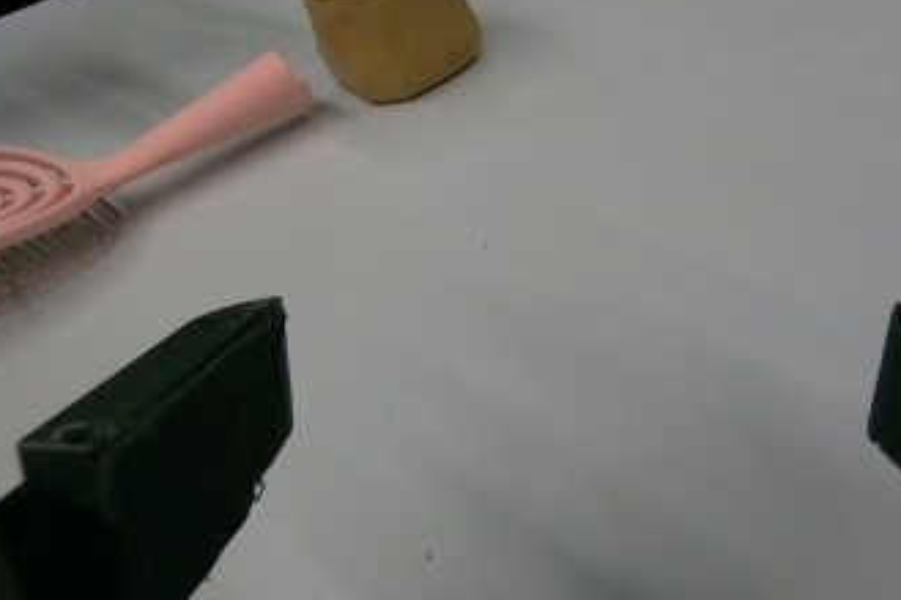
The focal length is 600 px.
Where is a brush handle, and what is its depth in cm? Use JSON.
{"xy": [264, 94], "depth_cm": 28.3}
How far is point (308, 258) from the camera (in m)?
0.24
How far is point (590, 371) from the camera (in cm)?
18.2
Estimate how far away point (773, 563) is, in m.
0.14
